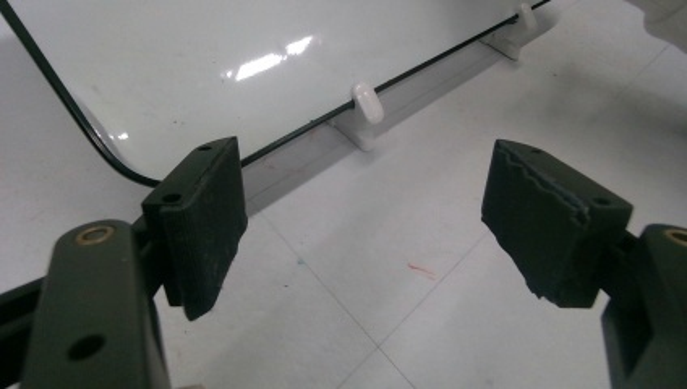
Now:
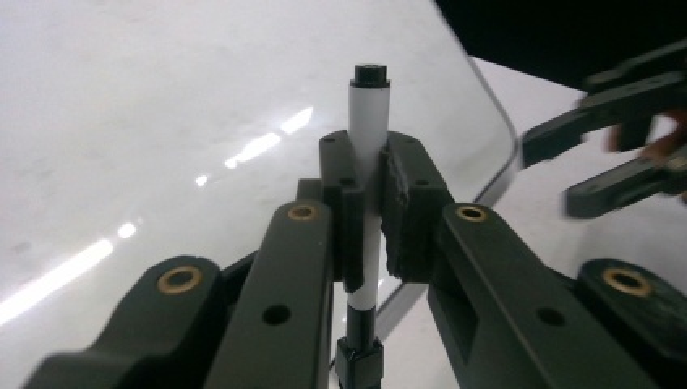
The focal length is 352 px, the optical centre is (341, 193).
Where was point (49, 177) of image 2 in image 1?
out of view
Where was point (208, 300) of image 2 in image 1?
on the gripper
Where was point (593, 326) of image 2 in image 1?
on the gripper
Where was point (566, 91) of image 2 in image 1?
out of view
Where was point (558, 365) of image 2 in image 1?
on the gripper
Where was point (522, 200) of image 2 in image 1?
[564, 39]
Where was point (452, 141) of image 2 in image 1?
out of view
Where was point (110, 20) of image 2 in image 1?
out of view
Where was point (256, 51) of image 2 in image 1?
out of view
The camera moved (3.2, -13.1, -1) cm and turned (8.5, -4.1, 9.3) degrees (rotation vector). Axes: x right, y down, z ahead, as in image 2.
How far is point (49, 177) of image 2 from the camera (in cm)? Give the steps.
Match in image 1: out of view, so can't triangulate
Depth by eye ≈ 16.2 cm
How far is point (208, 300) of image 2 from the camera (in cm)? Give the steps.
Match in image 1: it moves with the camera, so can't triangulate
Depth by eye ≈ 5.8 cm
